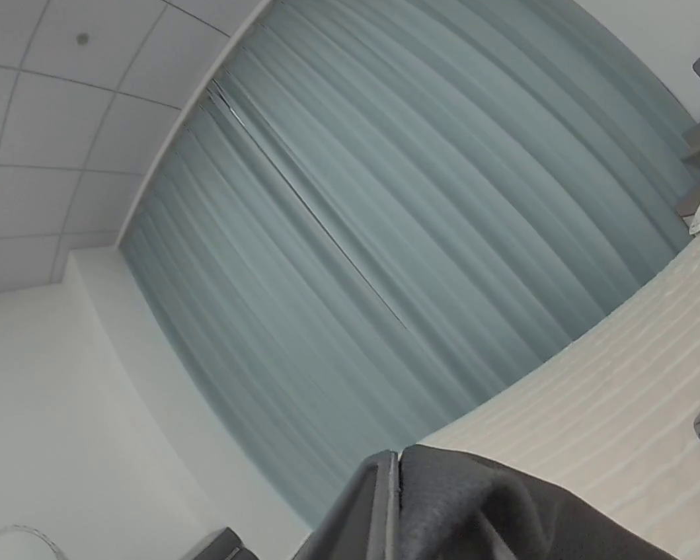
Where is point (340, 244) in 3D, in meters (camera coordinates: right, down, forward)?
(-0.053, -0.185, 1.789)

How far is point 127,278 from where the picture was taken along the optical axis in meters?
2.65

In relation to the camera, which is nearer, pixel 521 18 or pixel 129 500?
pixel 521 18

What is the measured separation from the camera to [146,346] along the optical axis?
7.897ft

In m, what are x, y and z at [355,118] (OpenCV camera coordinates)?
(0.014, -0.830, 1.665)

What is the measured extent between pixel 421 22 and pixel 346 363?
1.84 meters

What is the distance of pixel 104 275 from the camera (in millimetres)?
2501

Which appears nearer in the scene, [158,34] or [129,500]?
[158,34]

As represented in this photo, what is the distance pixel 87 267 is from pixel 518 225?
3.05 metres

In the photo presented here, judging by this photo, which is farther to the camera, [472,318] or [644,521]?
[472,318]

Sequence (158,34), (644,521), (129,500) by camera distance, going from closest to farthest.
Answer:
1. (644,521)
2. (158,34)
3. (129,500)

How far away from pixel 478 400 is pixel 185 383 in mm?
2085

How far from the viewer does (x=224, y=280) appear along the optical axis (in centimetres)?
219.5

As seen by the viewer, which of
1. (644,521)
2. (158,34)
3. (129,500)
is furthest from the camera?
(129,500)

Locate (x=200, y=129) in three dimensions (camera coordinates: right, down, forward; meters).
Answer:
(-1.042, -1.015, 2.169)

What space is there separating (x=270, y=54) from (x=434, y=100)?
1.10 meters

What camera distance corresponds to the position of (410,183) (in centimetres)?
158.1

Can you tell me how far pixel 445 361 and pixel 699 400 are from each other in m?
1.25

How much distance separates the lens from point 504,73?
4.325 ft

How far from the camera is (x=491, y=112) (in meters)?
1.37

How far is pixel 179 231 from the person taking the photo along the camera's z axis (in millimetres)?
2358

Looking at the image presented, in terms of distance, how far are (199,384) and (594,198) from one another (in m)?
2.77

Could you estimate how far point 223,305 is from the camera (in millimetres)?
2228
